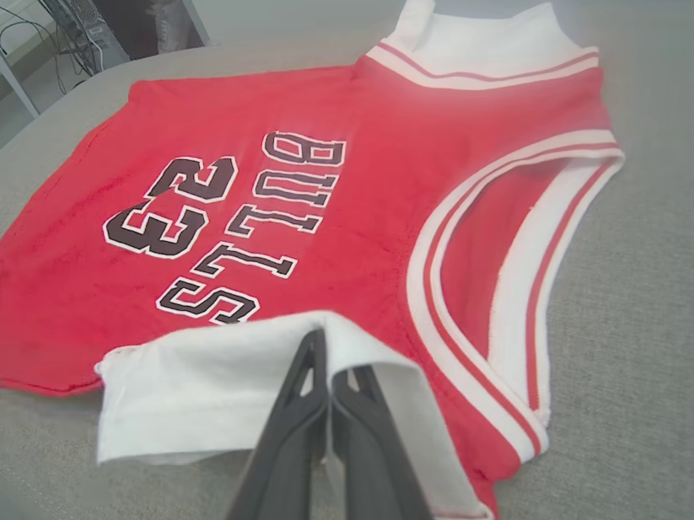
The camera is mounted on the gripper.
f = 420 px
<question>Distance, pixel [362, 457] to pixel [625, 182] (millimeters)?</question>
<answer>Roughly 204 mm</answer>
<question>What's the range from the camera to pixel [541, 394] (millimeters)?</question>
<answer>Roughly 158 mm</answer>
<question>Pixel [625, 182] or pixel [366, 445]: which one is farther away from the camera?</question>
<answer>Pixel [625, 182]</answer>
<question>Relative to the camera, is pixel [508, 425] farther off than pixel [362, 457]?</question>
<answer>Yes</answer>
<question>How far is pixel [669, 86] from where the picture was taken (millimeters)?</question>
<answer>Roughly 243 mm</answer>
<question>How far into the scene is pixel [505, 181], counting from the camera (millimeters)?</question>
<answer>Roughly 215 mm</answer>
